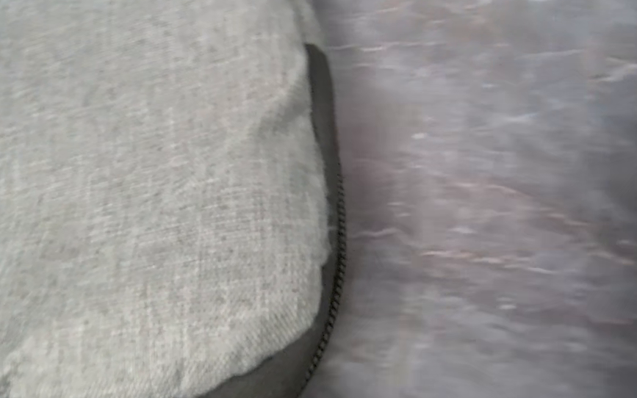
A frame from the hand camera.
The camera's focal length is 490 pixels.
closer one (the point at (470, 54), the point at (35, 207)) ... the point at (35, 207)
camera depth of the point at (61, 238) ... 113 mm
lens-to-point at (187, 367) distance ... 109 mm
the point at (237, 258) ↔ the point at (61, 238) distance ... 43 mm
